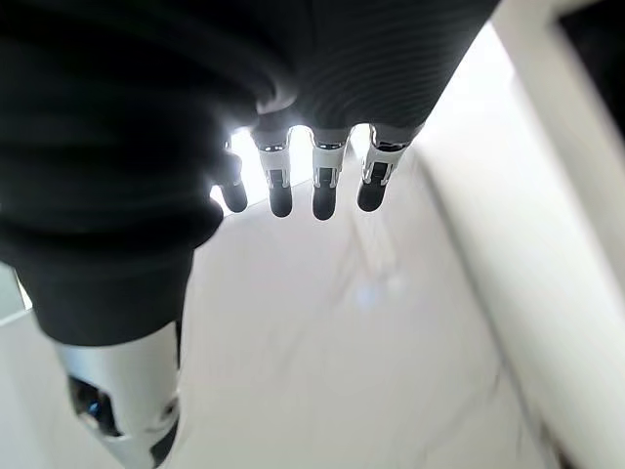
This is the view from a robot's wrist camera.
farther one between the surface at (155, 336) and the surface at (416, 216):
The surface at (416, 216).
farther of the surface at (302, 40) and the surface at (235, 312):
The surface at (235, 312).
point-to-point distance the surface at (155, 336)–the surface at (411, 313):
80 cm.
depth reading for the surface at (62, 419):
74 cm.
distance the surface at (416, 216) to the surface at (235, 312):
56 cm.
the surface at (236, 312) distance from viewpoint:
89 cm.
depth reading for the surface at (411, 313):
79 cm.
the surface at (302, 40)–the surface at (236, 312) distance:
87 cm.
